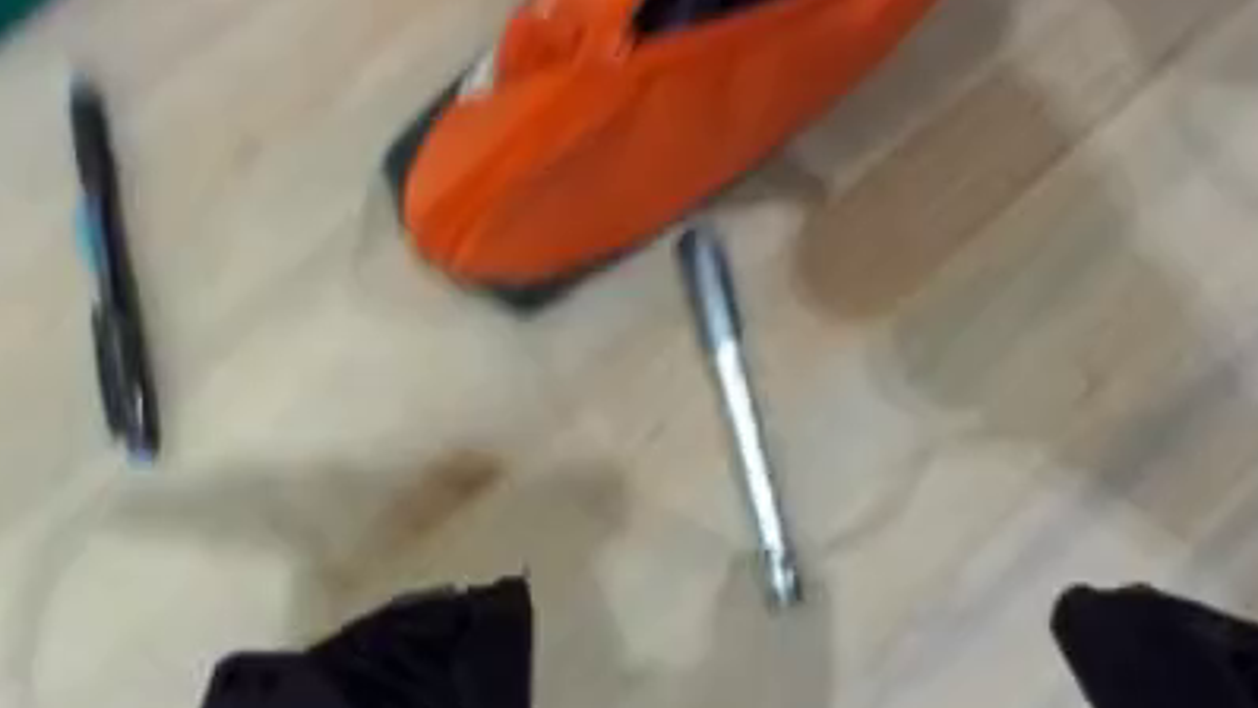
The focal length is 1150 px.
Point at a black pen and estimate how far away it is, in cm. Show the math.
Position in the image: (118, 308)
Edges: (76, 80), (140, 464)
Apparent size = sqrt((140 - 76)**2 + (464 - 80)**2) = 389 px
Actual size ~ 13.4 cm
Depth = focal length * actual size / apparent size = 1150 * 13.4 / 389 = 39.6 cm
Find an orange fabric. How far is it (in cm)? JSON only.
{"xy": [617, 128], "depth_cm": 33.9}
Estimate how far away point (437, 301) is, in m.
0.409
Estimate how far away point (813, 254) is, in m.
0.429
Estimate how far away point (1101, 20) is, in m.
0.452
